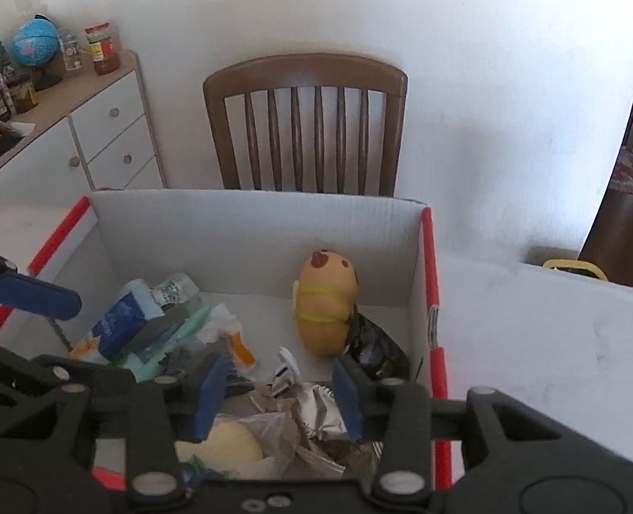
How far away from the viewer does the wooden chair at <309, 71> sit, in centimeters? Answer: 86.5
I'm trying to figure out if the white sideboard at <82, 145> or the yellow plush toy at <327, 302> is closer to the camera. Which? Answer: yellow plush toy
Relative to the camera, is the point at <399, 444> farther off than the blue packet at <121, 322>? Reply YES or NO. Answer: NO
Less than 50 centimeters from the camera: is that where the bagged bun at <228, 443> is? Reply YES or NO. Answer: YES
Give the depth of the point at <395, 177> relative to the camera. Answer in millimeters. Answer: 1009
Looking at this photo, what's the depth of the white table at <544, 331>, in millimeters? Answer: 335
